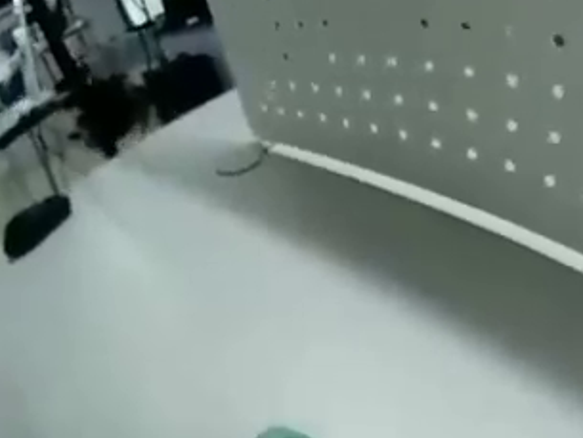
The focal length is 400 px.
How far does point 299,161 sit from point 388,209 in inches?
4.59

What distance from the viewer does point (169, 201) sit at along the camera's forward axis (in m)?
0.379

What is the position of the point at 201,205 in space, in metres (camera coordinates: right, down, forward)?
(-0.079, -0.013, 0.355)

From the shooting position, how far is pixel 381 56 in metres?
0.238

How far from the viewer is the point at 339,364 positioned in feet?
0.630

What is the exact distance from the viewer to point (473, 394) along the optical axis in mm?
159

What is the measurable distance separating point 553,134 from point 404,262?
0.385 feet

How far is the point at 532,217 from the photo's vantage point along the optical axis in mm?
212

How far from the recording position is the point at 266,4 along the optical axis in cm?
28.4

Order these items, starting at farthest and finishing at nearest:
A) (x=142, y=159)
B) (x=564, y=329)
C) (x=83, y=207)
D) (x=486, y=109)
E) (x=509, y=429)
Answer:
1. (x=142, y=159)
2. (x=83, y=207)
3. (x=486, y=109)
4. (x=564, y=329)
5. (x=509, y=429)

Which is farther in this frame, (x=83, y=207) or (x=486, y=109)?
(x=83, y=207)

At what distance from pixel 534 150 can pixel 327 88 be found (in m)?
0.157

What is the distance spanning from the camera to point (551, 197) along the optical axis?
0.640 ft

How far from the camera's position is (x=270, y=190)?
343mm

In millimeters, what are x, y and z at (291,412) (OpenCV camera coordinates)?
(1, 90, 175)

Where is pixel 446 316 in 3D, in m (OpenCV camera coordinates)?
(0.082, 0.049, 0.199)

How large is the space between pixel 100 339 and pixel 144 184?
22.0 centimetres

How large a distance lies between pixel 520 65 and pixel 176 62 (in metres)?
2.487

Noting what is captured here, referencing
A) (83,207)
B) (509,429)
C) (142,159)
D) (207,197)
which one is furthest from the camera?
(142,159)

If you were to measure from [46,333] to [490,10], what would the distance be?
360 mm

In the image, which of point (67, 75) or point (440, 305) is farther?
point (67, 75)

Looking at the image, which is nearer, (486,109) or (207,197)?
(486,109)

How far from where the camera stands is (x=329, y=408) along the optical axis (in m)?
0.173
